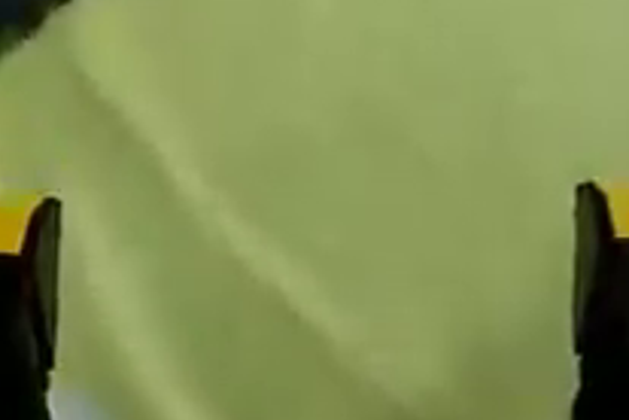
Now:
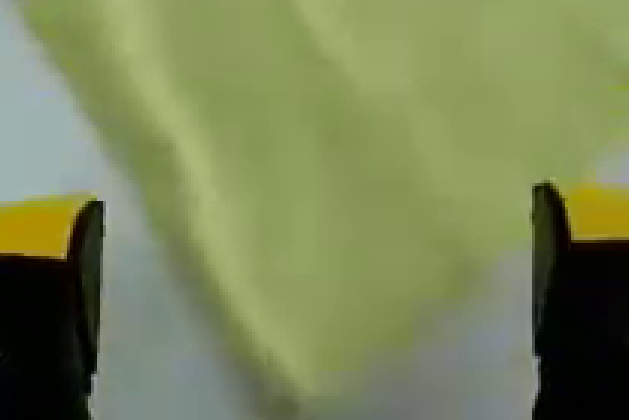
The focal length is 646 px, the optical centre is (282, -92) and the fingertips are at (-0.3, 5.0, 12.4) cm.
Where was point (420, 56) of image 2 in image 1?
[437, 333]
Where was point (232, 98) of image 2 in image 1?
out of view
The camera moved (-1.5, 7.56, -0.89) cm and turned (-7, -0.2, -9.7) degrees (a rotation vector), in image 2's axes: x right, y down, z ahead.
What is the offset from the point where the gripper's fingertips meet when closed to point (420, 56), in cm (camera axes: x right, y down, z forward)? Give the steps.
In image 1: (437, 333)
Lens distortion: too large to triangulate
Estimated depth ~ 19.2 cm
Right of the camera ~ 4.3 cm
Down from the camera ~ 4.6 cm
From the fingertips = (right, down, depth) - fingertips = (4.3, 4.6, 19.2) - (-0.3, 5.0, 12.4) = (4.6, -0.4, 6.8) cm
If I closed now, would that point be between the fingertips? no
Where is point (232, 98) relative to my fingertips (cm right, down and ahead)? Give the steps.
In image 1: out of view, so can't triangulate
Estimated depth ~ 17.2 cm
Right of the camera ~ -1.4 cm
Down from the camera ~ 5.2 cm
From the fingertips = (right, down, depth) - fingertips = (-1.4, 5.2, 17.2) - (-0.3, 5.0, 12.4) = (-1.1, 0.2, 4.8) cm
If I closed now, would that point be between the fingertips? no
